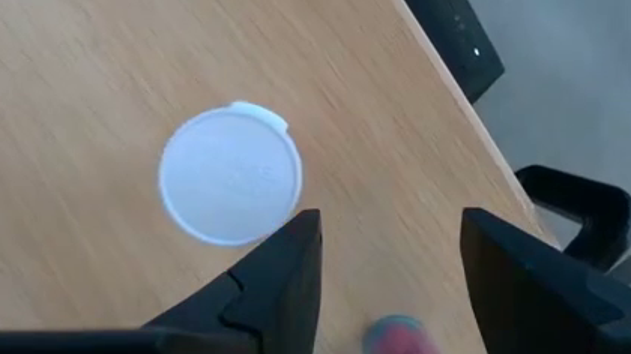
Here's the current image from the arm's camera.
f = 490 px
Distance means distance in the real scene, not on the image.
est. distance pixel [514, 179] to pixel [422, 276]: 45 millimeters
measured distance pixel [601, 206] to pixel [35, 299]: 305 millimeters
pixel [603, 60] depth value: 1126 millimeters
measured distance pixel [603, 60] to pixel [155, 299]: 1272 millimeters
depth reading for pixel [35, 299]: 152 millimeters
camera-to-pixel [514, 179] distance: 159 millimeters
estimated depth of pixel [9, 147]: 146 millimeters
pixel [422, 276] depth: 161 millimeters
